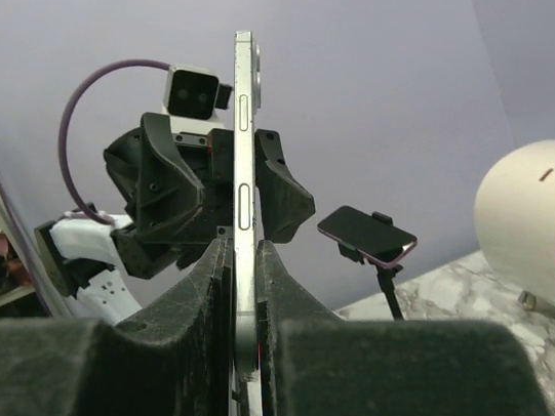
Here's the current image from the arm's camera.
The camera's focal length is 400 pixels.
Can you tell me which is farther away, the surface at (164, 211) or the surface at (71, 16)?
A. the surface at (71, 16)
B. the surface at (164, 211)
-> A
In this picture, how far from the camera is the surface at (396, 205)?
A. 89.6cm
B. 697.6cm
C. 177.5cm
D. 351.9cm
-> A
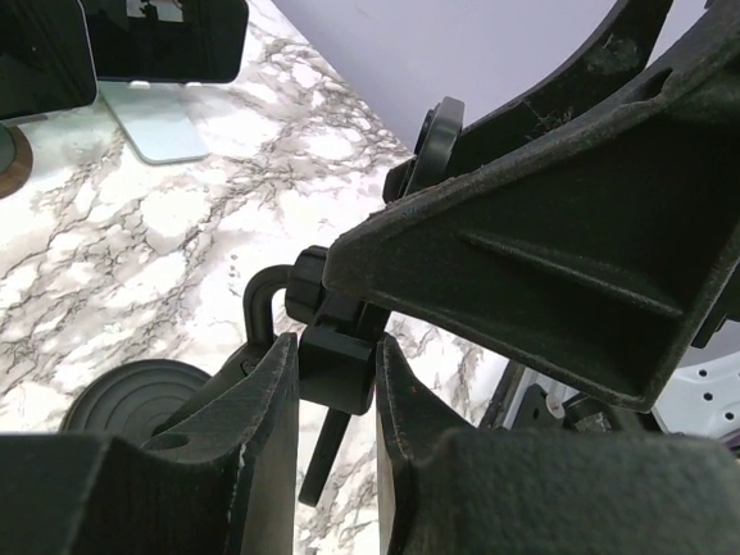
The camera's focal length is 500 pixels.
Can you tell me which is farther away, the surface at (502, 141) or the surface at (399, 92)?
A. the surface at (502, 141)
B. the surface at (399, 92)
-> B
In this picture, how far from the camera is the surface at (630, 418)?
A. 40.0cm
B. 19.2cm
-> A
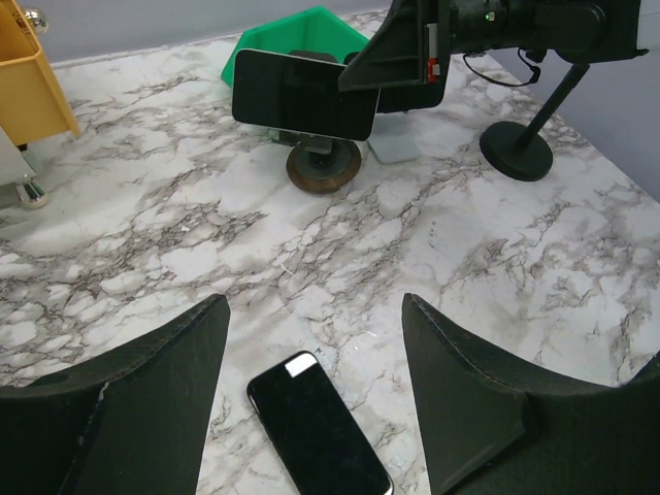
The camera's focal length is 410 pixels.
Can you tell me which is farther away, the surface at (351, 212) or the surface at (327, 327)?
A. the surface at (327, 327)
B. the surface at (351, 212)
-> B
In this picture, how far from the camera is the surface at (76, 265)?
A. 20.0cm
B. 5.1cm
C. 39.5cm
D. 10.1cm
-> C
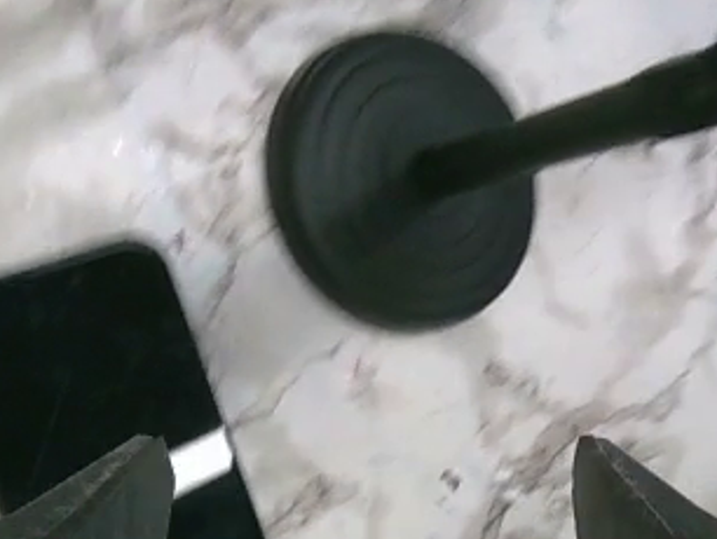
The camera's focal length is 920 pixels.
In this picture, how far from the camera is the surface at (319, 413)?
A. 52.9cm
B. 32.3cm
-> B
